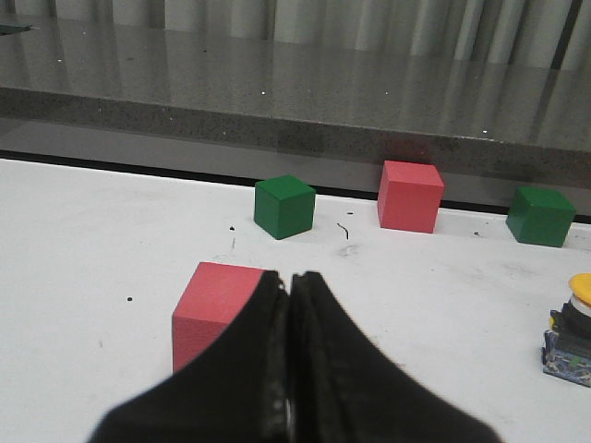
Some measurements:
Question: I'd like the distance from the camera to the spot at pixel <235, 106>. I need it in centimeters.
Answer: 57.9 centimeters

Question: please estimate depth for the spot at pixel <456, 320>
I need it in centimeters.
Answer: 38.9 centimeters

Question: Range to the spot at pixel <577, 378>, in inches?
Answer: 13.2 inches

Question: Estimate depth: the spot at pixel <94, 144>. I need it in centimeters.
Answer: 59.6 centimeters

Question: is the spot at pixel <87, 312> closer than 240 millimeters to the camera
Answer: no

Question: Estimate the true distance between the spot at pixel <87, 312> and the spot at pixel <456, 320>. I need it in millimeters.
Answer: 305 millimeters

